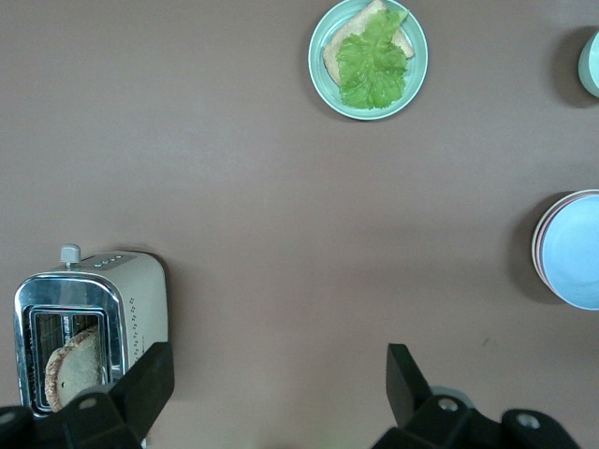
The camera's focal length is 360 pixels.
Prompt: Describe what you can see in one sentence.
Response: A toaster holding a slice of bread, a plate with bread and a green leaf on it, a stack of plates and part of a light teal dish sit on a grey-brown surface, with black gripper parts at the bottom edge.

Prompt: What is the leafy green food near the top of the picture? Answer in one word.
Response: Lettuce

Prompt: Find the distance between the spot at pixel 104,186 and the camera.
Response: 64.8 cm

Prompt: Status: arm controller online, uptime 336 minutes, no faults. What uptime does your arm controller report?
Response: 336 minutes

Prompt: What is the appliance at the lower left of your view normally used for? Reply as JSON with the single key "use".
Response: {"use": "toasting bread"}

Prompt: I'm trying to tell which is farther from the camera, the spot at pixel 168,31 or the toaster at 94,328.
Response: the spot at pixel 168,31

